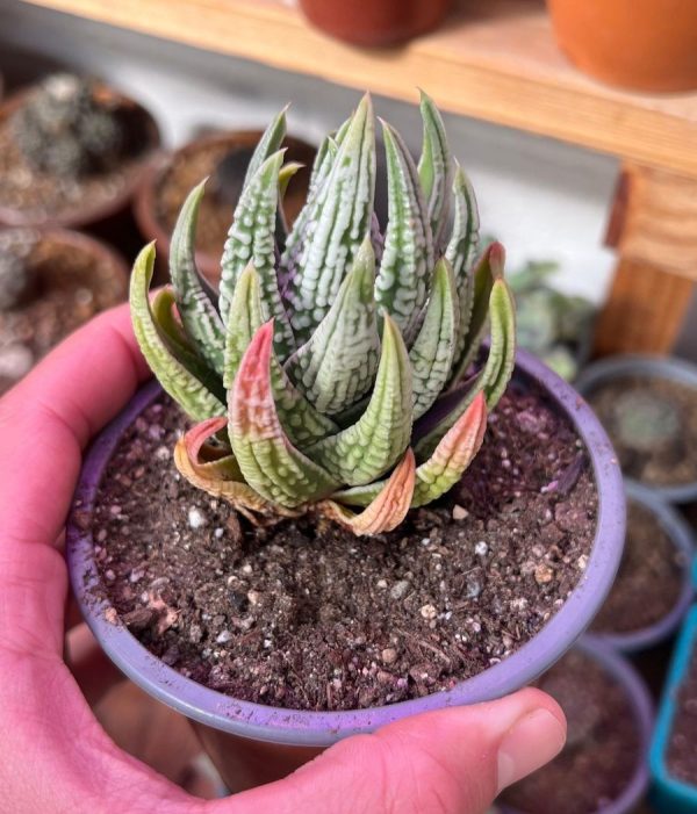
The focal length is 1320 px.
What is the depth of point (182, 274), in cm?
24.0
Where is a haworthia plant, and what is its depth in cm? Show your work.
Location: (336, 335)
Edge pixels: (266, 519), (423, 94)
Size in pixels = √((423 − 266)² + (519 − 94)²) = 453 px
Physical size ≈ 7.9 cm
Depth = focal length × physical size / size in pixels = 1320 × 7.9 / 453 = 23.0 cm
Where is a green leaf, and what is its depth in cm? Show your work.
Location: (332, 225)
Edge pixels: (297, 339), (369, 100)
Size in pixels = √((369 − 297)² + (339 − 100)²) = 250 px
Physical size ≈ 4.2 cm
Depth = focal length × physical size / size in pixels = 1320 × 4.2 / 250 = 22.2 cm
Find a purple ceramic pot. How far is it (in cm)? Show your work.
Location: (323, 728)
Edge pixels: (128, 672), (620, 552)
Size in pixels = √((620 − 128)² + (672 − 552)²) = 506 px
Physical size ≈ 9.0 cm
Depth = focal length × physical size / size in pixels = 1320 × 9.0 / 506 = 23.5 cm
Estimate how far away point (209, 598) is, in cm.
24.4
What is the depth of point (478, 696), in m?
0.23
